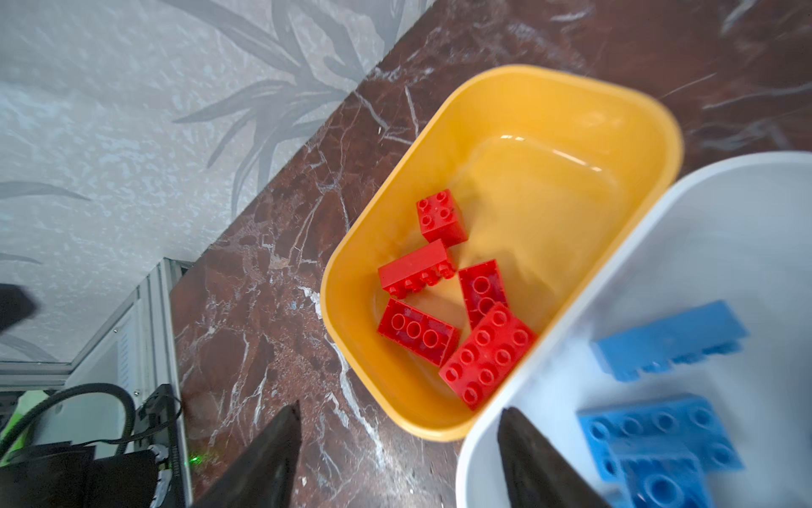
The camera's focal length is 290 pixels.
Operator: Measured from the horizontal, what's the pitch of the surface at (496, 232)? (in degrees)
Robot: 1
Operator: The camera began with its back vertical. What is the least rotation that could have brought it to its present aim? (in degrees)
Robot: 59
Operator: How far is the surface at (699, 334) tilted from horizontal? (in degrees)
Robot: 4
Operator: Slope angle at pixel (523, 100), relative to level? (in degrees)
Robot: 83
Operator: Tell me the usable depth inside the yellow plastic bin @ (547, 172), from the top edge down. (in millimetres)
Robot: 63
